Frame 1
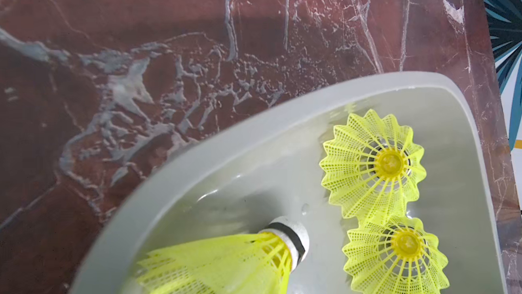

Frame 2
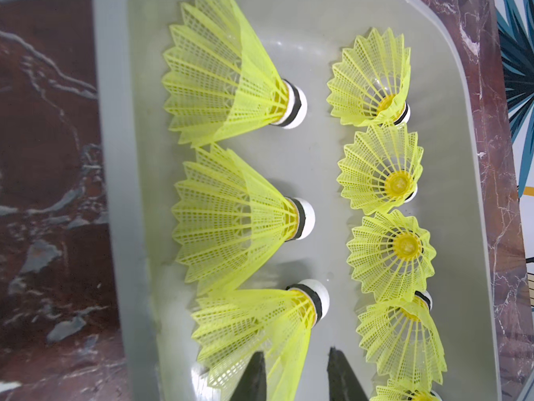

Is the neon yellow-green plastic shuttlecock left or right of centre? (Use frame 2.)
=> Right.
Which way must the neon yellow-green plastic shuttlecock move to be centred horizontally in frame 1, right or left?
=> Left.
